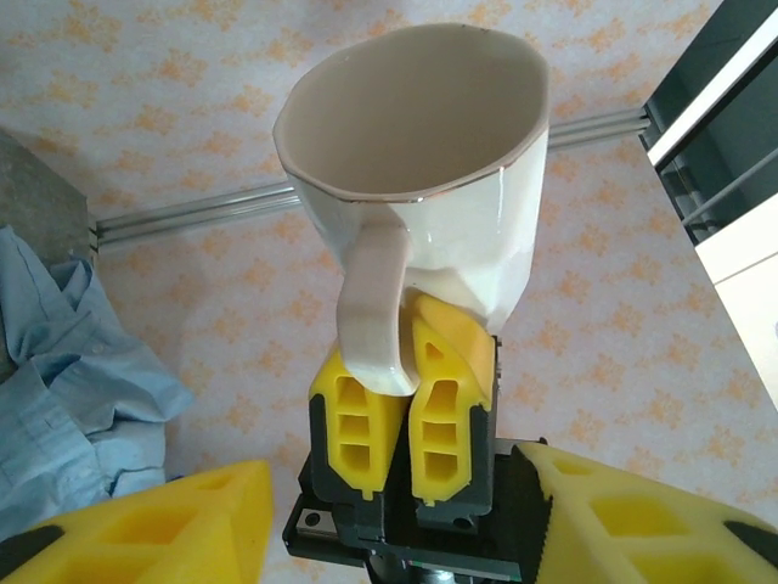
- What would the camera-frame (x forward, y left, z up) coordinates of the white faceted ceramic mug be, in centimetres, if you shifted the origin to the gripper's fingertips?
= (9.1, -1.0, 9.4)
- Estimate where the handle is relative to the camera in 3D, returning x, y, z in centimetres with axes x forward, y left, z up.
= (12.3, 0.1, 1.0)
